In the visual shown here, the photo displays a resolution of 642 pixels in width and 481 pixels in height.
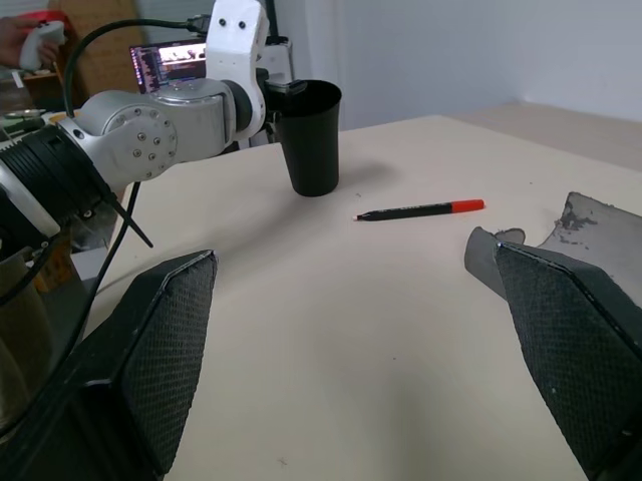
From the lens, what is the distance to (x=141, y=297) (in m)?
0.07

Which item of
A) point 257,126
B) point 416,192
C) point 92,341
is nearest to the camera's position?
point 92,341

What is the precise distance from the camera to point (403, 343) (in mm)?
253

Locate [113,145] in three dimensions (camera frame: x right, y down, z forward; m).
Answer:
(-0.134, -0.062, 0.259)

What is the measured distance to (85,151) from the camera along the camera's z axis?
9.84 inches

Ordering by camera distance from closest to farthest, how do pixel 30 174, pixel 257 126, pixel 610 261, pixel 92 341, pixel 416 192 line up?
pixel 92 341 < pixel 30 174 < pixel 610 261 < pixel 257 126 < pixel 416 192

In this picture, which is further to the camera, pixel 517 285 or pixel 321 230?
pixel 321 230

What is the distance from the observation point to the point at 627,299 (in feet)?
0.22

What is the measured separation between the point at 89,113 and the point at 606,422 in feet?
0.99

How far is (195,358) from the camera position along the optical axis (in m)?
0.08

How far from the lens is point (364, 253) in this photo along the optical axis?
35.6 centimetres

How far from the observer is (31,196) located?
235 mm

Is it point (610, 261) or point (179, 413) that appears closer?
point (179, 413)

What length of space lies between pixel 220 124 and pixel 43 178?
13.1cm

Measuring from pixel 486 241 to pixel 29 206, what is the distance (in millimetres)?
301

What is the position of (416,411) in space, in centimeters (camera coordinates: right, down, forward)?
(5.2, 9.0, 20.8)

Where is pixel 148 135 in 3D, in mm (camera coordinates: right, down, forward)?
(-116, -72, 274)

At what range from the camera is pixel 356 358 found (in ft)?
0.81

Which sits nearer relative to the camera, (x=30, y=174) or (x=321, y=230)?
(x=30, y=174)

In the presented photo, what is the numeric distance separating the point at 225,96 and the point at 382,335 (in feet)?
0.72

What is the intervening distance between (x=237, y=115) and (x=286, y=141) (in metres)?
0.12

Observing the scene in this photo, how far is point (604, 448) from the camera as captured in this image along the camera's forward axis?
0.06 metres
